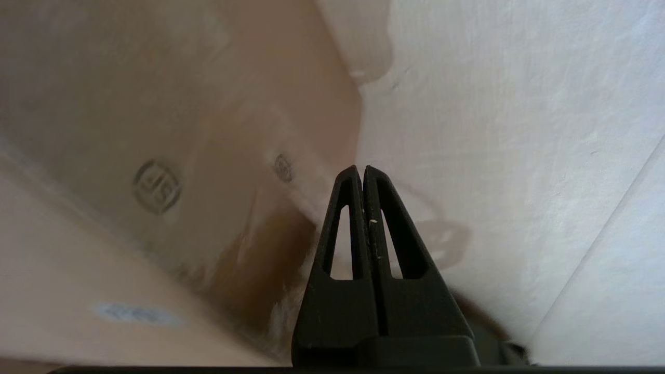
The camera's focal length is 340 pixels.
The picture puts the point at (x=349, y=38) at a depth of 9in.
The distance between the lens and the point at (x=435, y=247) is 15in.
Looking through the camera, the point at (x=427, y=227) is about 14in away.
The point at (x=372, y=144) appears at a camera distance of 11in.
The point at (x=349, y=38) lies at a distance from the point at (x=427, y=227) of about 9in.
